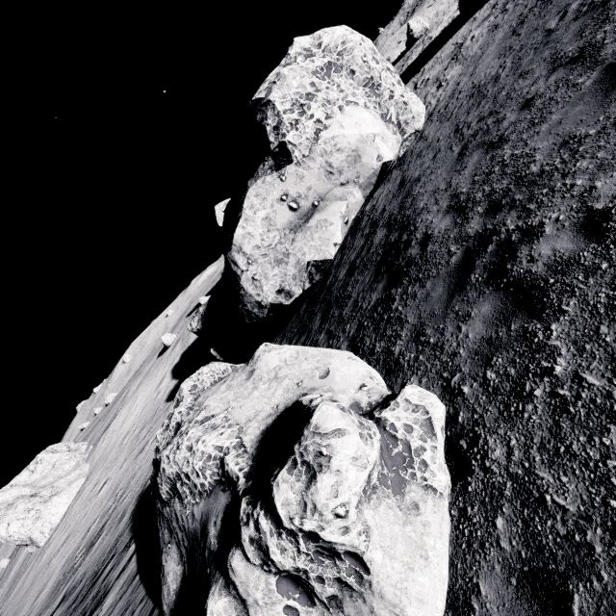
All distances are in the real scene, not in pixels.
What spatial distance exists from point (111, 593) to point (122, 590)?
1.66 meters

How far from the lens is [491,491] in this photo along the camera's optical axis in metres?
2.88

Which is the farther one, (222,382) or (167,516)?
(222,382)

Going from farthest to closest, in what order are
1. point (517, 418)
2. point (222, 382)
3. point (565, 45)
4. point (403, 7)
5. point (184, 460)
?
1. point (403, 7)
2. point (565, 45)
3. point (222, 382)
4. point (184, 460)
5. point (517, 418)

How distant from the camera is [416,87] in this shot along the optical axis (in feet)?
77.8

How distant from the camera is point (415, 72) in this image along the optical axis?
2645 cm

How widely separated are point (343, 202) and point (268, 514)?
1316 centimetres

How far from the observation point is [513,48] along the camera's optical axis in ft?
37.6

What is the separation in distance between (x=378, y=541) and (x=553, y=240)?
4.27 m

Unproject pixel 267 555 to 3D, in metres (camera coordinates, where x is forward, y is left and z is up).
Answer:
(2.62, 0.35, -2.11)

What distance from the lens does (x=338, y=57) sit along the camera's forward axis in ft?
44.8

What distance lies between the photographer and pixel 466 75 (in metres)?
15.0

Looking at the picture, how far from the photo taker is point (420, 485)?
8.98 feet

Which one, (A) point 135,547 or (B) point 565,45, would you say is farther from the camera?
(A) point 135,547

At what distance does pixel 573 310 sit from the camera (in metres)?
3.31

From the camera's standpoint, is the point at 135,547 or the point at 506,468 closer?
the point at 506,468

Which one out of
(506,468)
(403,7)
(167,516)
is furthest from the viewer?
(403,7)

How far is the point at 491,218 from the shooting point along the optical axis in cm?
582

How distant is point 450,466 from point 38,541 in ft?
159

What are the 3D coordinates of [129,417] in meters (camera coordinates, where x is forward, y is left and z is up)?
(38.38, 22.25, -13.61)

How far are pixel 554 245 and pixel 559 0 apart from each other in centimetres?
1258

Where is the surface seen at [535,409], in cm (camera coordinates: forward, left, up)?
(300, -222, -99)

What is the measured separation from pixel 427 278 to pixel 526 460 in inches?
169
